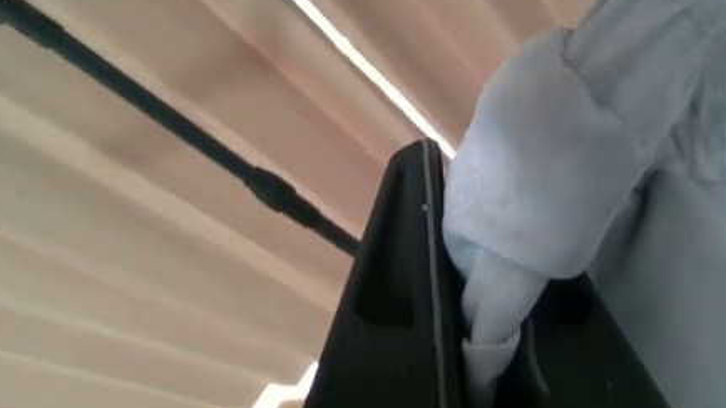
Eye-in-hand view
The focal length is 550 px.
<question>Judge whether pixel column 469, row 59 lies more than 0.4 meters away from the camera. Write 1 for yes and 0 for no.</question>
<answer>1</answer>
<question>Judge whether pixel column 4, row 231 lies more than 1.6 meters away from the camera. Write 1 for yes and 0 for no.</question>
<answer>0</answer>
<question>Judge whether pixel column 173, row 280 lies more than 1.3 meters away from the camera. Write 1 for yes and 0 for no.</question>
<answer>0</answer>
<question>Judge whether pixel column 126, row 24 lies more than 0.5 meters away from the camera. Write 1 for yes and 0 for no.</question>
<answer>1</answer>
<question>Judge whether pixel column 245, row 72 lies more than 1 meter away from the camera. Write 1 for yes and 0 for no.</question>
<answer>0</answer>
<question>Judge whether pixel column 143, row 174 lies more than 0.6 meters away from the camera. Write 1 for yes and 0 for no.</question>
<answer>1</answer>
